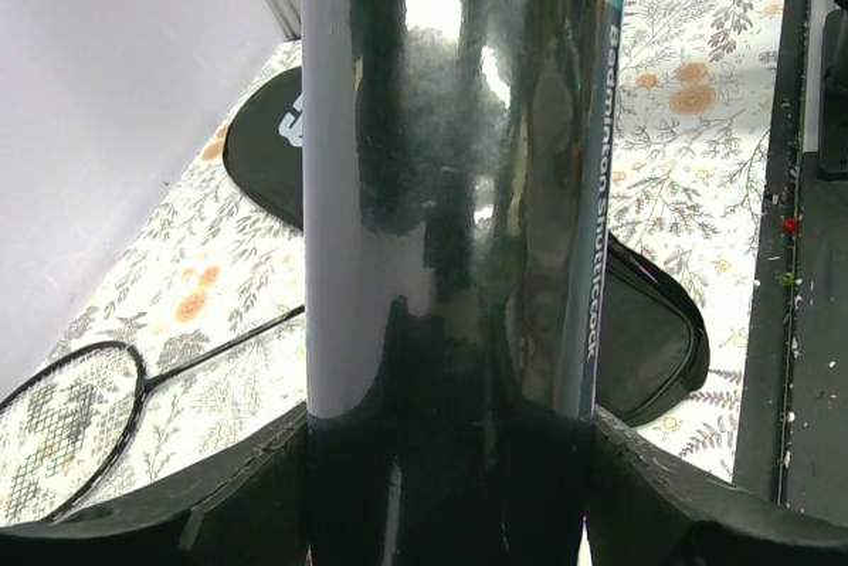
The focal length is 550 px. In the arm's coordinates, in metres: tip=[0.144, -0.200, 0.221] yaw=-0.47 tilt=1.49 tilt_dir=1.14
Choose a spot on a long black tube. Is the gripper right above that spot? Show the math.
Long black tube: at (458, 117)
Where the gripper would land: (448, 417)
Offset right in the picture ~ 0.029 m
Offset up in the picture ~ 0.013 m
Picture right, in the arm's axes = (cos(yaw), sin(yaw)) = (cos(-0.47), sin(-0.47)) = (0.892, -0.453)
Picture up, in the arm's axes = (-sin(yaw), cos(yaw)) = (0.453, 0.892)
Move = offset right * picture right + offset up * picture up = 0.029 * (0.892, -0.453) + 0.013 * (0.453, 0.892) = (0.032, -0.002) m
Target = tip + move = (0.144, -0.200) + (0.032, -0.002) = (0.176, -0.202) m
Distance to move = sqrt(0.032**2 + (-0.002)**2) = 0.032 m
Lined up (within 0.02 m)? 0.032 >= 0.02, so no
